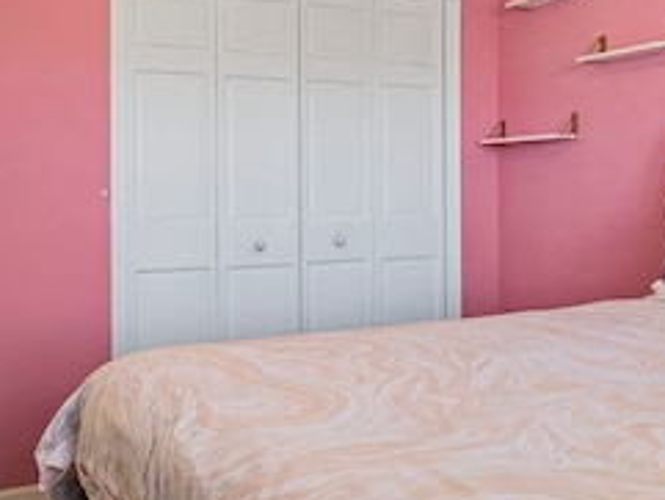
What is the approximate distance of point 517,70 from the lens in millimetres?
3832

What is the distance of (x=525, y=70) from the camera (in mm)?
3789

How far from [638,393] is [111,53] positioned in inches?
87.3

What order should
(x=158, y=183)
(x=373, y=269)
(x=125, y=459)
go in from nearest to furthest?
(x=125, y=459) < (x=158, y=183) < (x=373, y=269)

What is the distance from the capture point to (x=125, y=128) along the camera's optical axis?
9.75 feet

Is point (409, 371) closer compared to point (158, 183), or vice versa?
point (409, 371)

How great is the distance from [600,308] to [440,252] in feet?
4.19

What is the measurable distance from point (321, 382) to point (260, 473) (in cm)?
46

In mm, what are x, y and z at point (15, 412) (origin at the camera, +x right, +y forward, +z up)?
(-1198, 2788, -608)

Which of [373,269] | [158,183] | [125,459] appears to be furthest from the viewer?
[373,269]

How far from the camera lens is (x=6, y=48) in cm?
270

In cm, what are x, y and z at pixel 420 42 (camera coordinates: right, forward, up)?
(39, 371, 98)

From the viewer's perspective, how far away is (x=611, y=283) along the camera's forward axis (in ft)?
11.3

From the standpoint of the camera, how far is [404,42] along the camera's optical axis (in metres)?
3.67

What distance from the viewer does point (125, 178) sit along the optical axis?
117 inches

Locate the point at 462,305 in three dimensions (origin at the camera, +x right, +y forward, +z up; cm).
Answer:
(60, 394, -26)

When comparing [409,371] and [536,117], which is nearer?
[409,371]

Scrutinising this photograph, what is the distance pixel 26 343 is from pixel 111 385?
1.31m

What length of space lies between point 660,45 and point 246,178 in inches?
65.3

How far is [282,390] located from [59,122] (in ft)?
5.88

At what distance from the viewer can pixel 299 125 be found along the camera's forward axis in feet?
11.2

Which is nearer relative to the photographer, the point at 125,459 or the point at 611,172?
the point at 125,459

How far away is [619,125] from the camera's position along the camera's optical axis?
3387 millimetres
